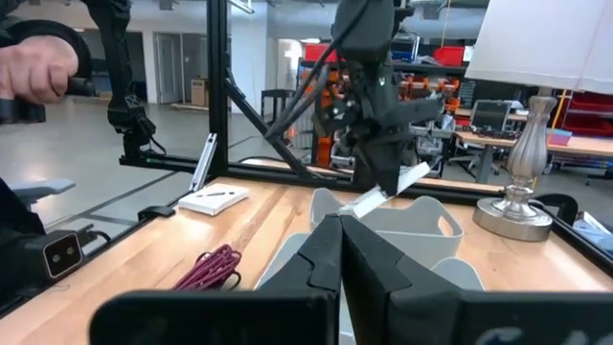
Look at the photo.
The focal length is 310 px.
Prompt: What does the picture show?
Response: A robot gripper faces a workbench holding pale bins, a bundled cord, a small white box and a lamp, with another robot arm over the bins and a workshop behind.

Prompt: how far apart the spot @ 376,199 and the spot at pixel 270,27
Response: Around 4612 mm

Prompt: How far does the camera sit from the spot @ 376,199?
Response: Around 395 mm

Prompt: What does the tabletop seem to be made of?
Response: Light-coloured wood.

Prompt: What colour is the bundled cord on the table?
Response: The bundled cord is dark red.

